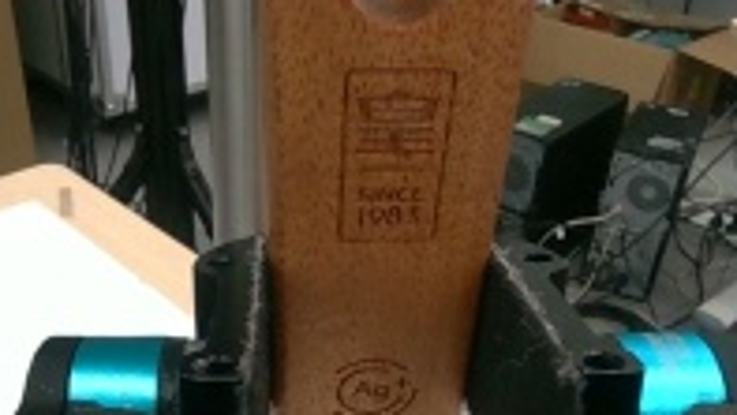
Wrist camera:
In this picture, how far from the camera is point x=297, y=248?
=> 8.8cm
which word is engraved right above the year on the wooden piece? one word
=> since
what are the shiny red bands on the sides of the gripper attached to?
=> the shiny bands are actually blue, and they're on the black parts of the gripper.
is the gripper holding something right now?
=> yes, it is
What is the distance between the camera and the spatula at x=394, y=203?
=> 8.8cm
